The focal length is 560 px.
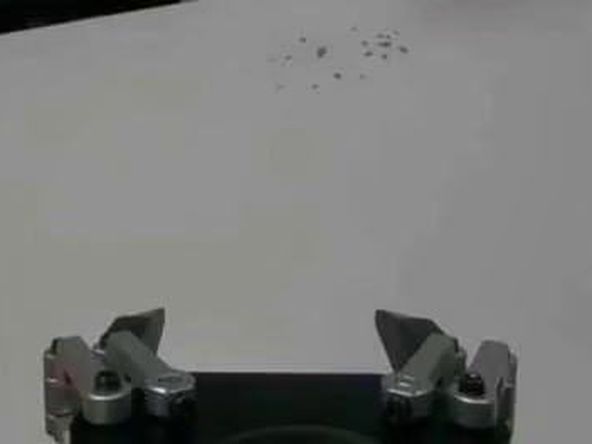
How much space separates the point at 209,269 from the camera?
0.338 meters

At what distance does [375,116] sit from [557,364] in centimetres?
21.4

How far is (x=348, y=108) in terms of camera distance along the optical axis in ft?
1.416

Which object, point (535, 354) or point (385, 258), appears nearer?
point (535, 354)

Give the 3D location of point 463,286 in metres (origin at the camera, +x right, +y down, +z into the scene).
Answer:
(0.090, 0.035, 0.312)

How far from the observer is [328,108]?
17.13 inches

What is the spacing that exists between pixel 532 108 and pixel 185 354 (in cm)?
29.3

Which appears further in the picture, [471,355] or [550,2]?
[550,2]

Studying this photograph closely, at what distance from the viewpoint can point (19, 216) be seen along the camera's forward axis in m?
0.389

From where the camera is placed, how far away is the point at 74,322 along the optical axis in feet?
1.048

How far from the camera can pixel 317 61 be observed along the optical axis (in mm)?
483

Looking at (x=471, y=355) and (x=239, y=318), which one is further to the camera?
(x=239, y=318)

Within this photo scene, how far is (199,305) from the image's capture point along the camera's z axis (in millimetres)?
321

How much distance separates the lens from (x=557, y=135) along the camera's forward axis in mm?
384

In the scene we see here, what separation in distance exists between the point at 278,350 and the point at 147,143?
0.216m

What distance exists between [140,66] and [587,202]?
0.389m

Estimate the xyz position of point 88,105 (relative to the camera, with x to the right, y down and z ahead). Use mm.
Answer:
(-187, -105, 479)

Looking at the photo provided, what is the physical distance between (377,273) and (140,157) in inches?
8.23

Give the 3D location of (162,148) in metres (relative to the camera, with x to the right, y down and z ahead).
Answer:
(-0.105, -0.057, 0.424)

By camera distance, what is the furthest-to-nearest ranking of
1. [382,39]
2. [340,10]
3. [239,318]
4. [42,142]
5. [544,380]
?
[340,10], [382,39], [42,142], [239,318], [544,380]

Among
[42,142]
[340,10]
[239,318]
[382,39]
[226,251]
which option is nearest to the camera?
[239,318]

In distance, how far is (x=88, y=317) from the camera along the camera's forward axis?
0.322 metres

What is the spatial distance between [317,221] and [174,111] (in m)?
0.179
